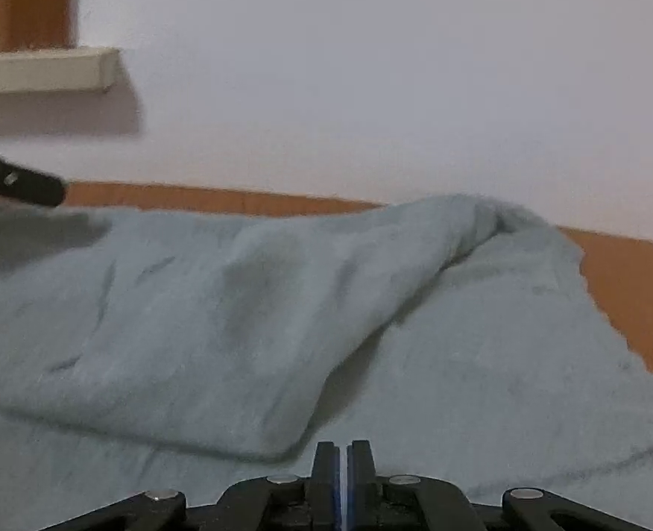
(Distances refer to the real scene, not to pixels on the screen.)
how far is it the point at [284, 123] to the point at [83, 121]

17.8 cm.

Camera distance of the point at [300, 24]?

41.4 cm.

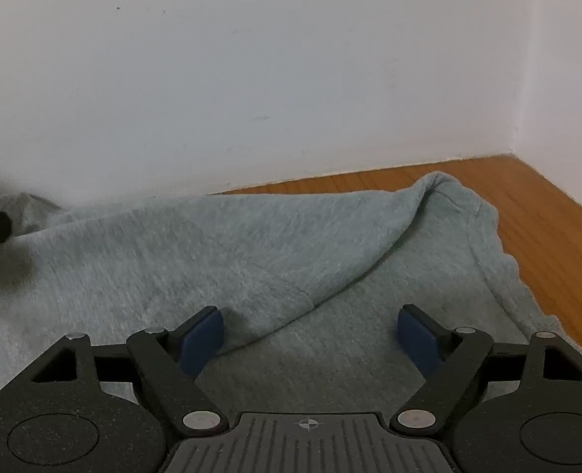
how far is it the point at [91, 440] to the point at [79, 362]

3.0 cm.

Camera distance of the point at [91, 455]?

4.4 cm.

